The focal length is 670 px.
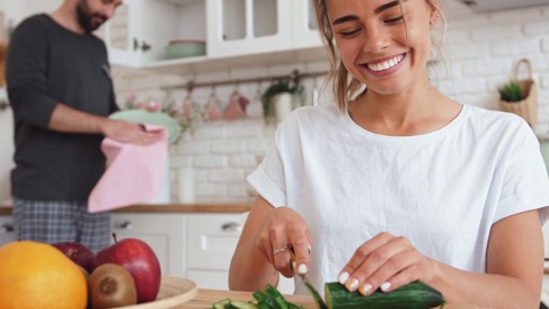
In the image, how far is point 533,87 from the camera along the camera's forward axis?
2.82m

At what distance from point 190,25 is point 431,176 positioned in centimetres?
274

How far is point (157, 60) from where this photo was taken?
3673mm

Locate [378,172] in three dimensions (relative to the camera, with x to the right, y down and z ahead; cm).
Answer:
(21, 4, 138)

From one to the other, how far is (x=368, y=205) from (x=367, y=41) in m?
0.33

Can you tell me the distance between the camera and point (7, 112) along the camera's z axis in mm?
3774

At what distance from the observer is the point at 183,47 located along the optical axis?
11.3 ft

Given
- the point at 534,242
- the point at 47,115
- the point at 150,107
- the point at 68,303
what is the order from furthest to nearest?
the point at 150,107 → the point at 47,115 → the point at 534,242 → the point at 68,303

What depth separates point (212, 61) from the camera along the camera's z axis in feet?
11.2

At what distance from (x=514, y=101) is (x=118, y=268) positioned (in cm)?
243

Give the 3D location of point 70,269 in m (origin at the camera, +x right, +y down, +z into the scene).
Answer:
(-0.22, 0.12, 0.72)

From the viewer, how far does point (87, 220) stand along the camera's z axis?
2663 mm

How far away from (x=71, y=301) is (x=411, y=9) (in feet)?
2.84

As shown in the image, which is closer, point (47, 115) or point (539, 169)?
point (539, 169)

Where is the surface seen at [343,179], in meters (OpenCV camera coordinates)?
(0.14, 0.05, 1.41)

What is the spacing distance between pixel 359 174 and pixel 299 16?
184cm

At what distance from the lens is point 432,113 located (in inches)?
55.7

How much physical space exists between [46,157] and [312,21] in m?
1.34

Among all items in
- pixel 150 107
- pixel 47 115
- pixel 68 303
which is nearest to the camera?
pixel 68 303

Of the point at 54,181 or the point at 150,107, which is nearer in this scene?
the point at 54,181

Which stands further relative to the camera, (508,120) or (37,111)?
(37,111)

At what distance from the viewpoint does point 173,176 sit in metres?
3.75

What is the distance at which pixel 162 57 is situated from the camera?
3667mm
